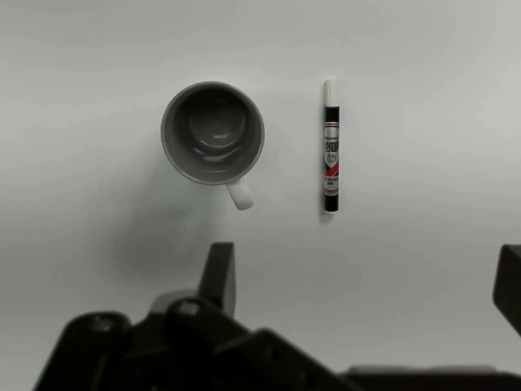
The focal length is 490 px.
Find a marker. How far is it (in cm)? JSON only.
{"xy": [332, 84], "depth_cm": 51.7}
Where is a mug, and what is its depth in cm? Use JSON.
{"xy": [213, 132], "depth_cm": 51.9}
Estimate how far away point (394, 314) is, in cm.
60.0
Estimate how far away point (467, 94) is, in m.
0.538
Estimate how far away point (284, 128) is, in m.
0.531
